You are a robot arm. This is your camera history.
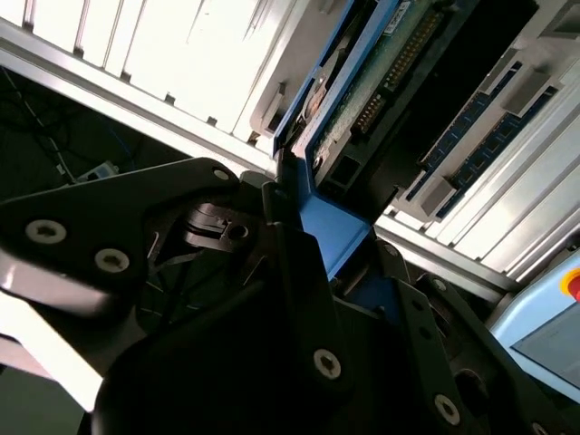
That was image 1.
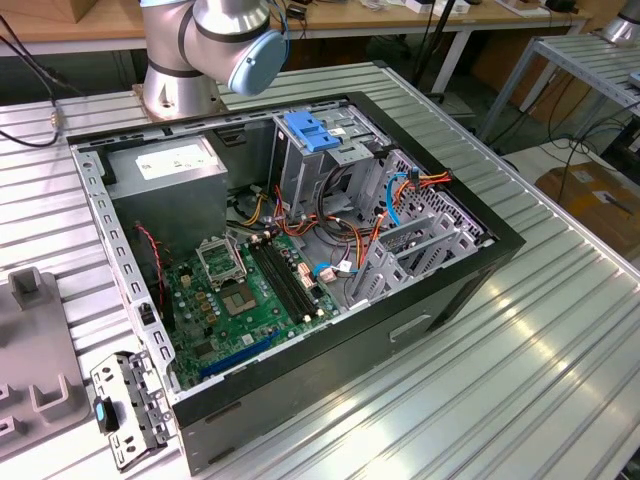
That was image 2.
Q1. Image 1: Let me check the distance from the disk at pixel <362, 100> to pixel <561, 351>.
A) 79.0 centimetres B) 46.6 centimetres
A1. B

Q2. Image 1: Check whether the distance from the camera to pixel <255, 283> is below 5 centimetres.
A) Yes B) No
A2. B

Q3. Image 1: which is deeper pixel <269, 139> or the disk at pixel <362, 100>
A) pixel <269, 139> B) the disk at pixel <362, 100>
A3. A

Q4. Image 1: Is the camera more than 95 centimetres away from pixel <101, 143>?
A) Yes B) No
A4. A

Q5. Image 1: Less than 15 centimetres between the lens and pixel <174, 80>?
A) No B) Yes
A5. A

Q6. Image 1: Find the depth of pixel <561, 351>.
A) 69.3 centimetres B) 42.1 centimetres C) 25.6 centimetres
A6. B

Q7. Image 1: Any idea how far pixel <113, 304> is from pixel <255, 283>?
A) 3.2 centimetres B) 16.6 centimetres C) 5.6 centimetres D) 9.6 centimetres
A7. A

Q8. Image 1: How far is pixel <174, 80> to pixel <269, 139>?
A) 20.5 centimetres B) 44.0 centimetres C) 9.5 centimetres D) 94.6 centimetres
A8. C

